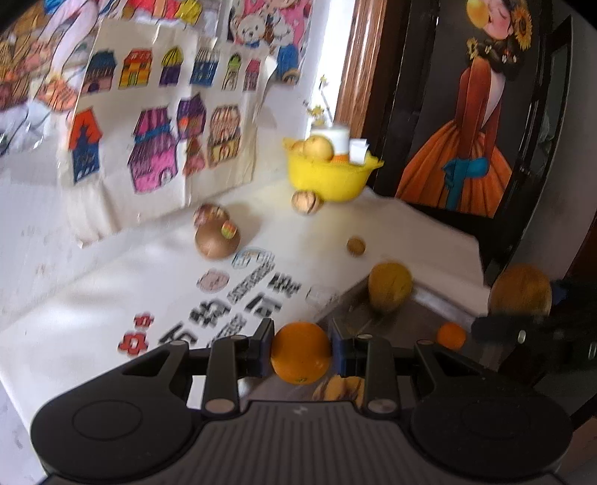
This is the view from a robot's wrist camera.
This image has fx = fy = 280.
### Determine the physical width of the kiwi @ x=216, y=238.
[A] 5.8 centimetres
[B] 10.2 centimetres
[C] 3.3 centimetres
A

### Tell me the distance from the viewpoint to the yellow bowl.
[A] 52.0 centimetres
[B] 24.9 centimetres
A

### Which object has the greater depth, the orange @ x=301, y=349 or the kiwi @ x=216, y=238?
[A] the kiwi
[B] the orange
A

